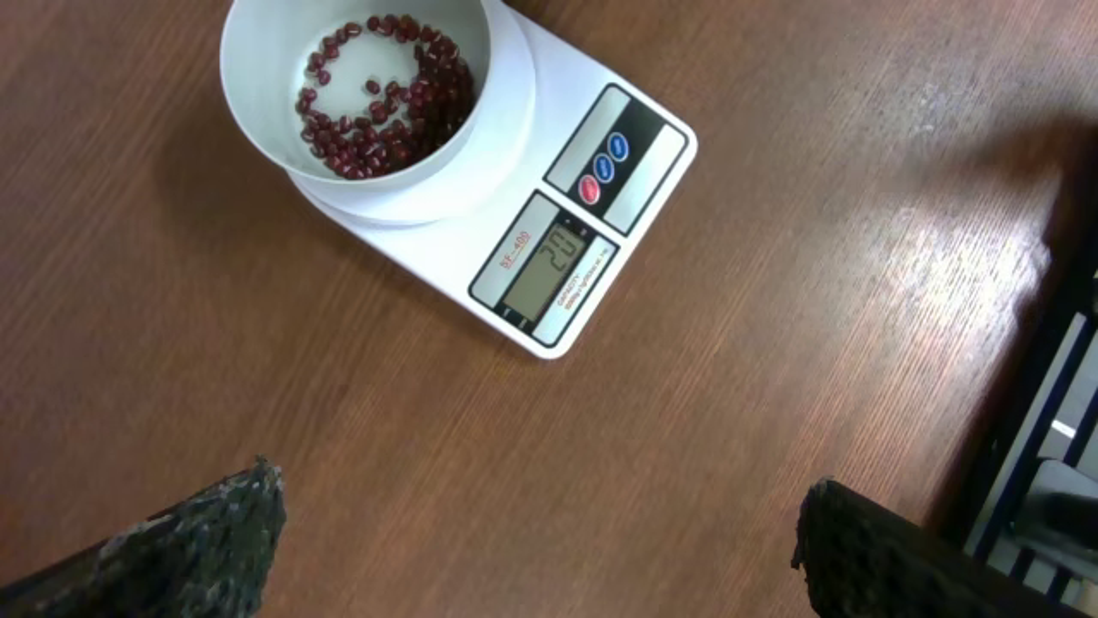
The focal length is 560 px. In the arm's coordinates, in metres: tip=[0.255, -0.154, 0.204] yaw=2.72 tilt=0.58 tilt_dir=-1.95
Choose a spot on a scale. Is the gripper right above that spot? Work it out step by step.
Scale: at (555, 186)
Where the gripper would land: (559, 420)
Error right in the image ≈ -0.003 m
Error up in the image ≈ 0.126 m
Image right, in the arm's axes = (cos(yaw), sin(yaw)) = (cos(2.72), sin(2.72)) = (-0.912, 0.409)
Image up, in the arm's axes = (-sin(yaw), cos(yaw)) = (-0.409, -0.912)
Move = error right · image right + error up · image up = -0.003 · (-0.912, 0.409) + 0.126 · (-0.409, -0.912) = (-0.049, -0.116) m
Target = tip + move = (0.255, -0.154) + (-0.049, -0.116) = (0.206, -0.270) m
Distance to move = √((-0.049)² + (-0.116)²) = 0.126 m
Lined up (within 0.02 m)? 0.126 ≥ 0.02, so no
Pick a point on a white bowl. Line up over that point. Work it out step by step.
White bowl: at (277, 28)
Where the gripper would land: (559, 420)
Error right in the image ≈ -0.134 m
Error up in the image ≈ 0.187 m
Image right, in the arm's axes = (cos(yaw), sin(yaw)) = (cos(2.72), sin(2.72)) = (-0.912, 0.409)
Image up, in the arm's axes = (-sin(yaw), cos(yaw)) = (-0.409, -0.912)
Move = error right · image right + error up · image up = -0.134 · (-0.912, 0.409) + 0.187 · (-0.409, -0.912) = (0.046, -0.225) m
Target = tip + move = (0.255, -0.154) + (0.046, -0.225) = (0.301, -0.379) m
Distance to move = √(0.046² + (-0.225)²) = 0.230 m
Lined up before moving (within 0.02 m)? 0.230 ≥ 0.02, so no
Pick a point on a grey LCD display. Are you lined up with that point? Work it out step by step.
Grey LCD display: at (558, 251)
Where the gripper would land: (559, 420)
Error right in the image ≈ -0.001 m
Error up in the image ≈ 0.090 m
Image right, in the arm's axes = (cos(yaw), sin(yaw)) = (cos(2.72), sin(2.72)) = (-0.912, 0.409)
Image up, in the arm's axes = (-sin(yaw), cos(yaw)) = (-0.409, -0.912)
Move = error right · image right + error up · image up = -0.001 · (-0.912, 0.409) + 0.090 · (-0.409, -0.912) = (-0.036, -0.082) m
Target = tip + move = (0.255, -0.154) + (-0.036, -0.082) = (0.219, -0.236) m
Distance to move = √((-0.036)² + (-0.082)²) = 0.090 m
Lined up (within 0.02 m)? 0.090 ≥ 0.02, so no
